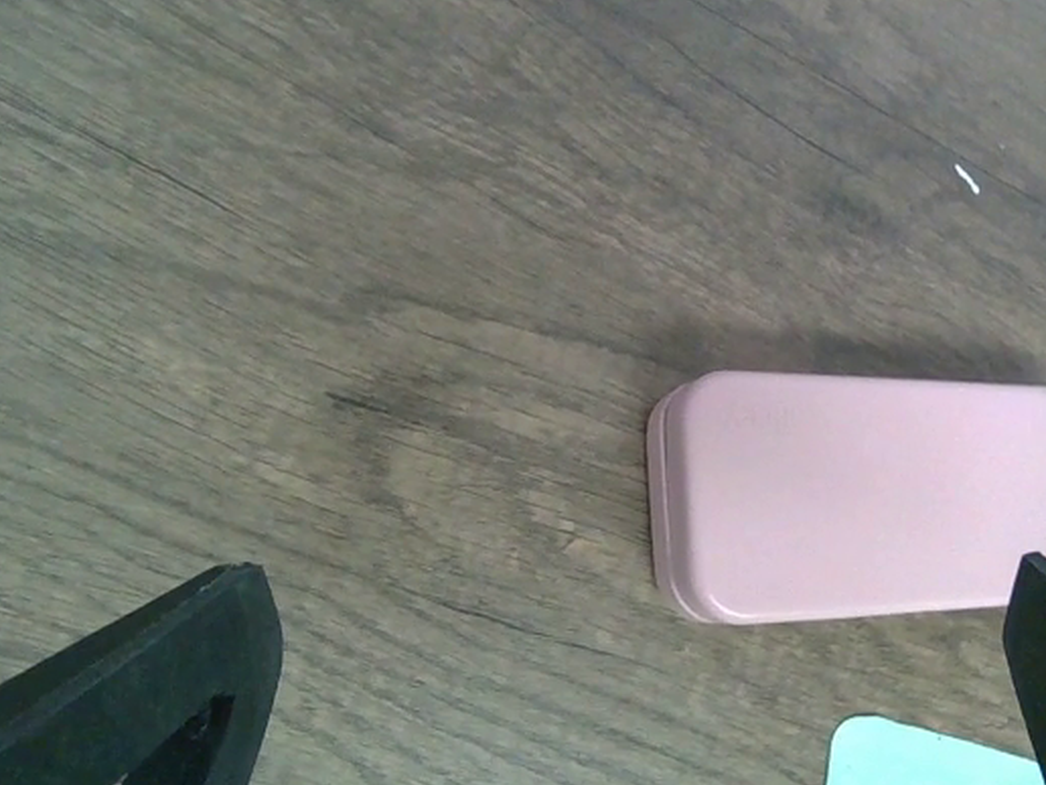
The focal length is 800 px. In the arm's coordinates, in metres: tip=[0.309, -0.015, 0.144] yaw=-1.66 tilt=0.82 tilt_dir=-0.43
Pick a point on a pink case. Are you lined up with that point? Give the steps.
Pink case: at (813, 493)
Where the gripper would land if lowered vertically: (474, 595)
Gap right in the picture ~ 0.088 m
Gap up in the picture ~ 0.027 m
Picture right, in the arm's axes = (cos(yaw), sin(yaw)) = (cos(-1.66), sin(-1.66)) = (-0.089, -0.996)
Picture up, in the arm's axes = (-sin(yaw), cos(yaw)) = (0.996, -0.089)
Move = gap right * picture right + gap up * picture up = 0.088 * (-0.089, -0.996) + 0.027 * (0.996, -0.089) = (0.019, -0.090) m
Target = tip + move = (0.309, -0.015) + (0.019, -0.090) = (0.328, -0.105) m
Length of the move = sqrt(0.019**2 + (-0.090)**2) = 0.092 m
Lined up (within 0.02 m)? 0.092 >= 0.02, so no
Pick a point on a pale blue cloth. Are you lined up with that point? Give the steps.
Pale blue cloth: at (880, 757)
Where the gripper would land if lowered vertically: (474, 595)
Gap right in the picture ~ 0.127 m
Gap up in the picture ~ -0.049 m
Picture right, in the arm's axes = (cos(yaw), sin(yaw)) = (cos(-1.66), sin(-1.66)) = (-0.089, -0.996)
Picture up, in the arm's axes = (-sin(yaw), cos(yaw)) = (0.996, -0.089)
Move = gap right * picture right + gap up * picture up = 0.127 * (-0.089, -0.996) + (-0.049) * (0.996, -0.089) = (-0.060, -0.122) m
Target = tip + move = (0.309, -0.015) + (-0.060, -0.122) = (0.249, -0.137) m
Length of the move = sqrt((-0.060)**2 + (-0.122)**2) = 0.136 m
Lined up (within 0.02 m)? 0.136 >= 0.02, so no
